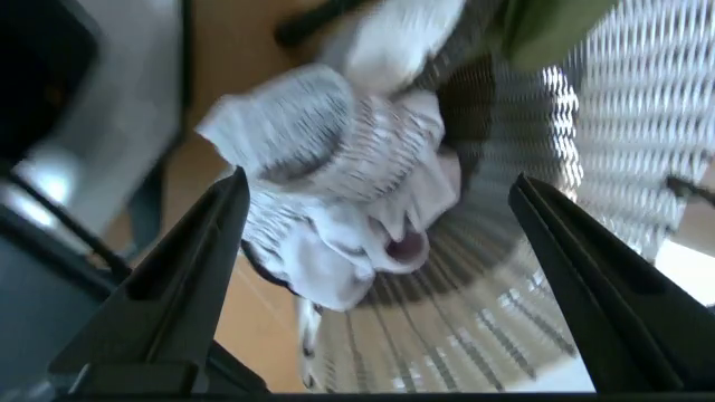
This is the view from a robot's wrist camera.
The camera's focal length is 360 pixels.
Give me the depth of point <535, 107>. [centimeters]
Somewhere near 46.3 centimeters.
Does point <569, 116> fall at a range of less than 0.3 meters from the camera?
No.
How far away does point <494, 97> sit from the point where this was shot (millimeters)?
Depth: 519 millimeters.
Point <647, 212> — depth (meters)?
0.324 meters from the camera.
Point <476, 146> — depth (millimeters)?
Looks like 536 millimeters.
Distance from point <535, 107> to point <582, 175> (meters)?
Estimated: 0.119 meters.
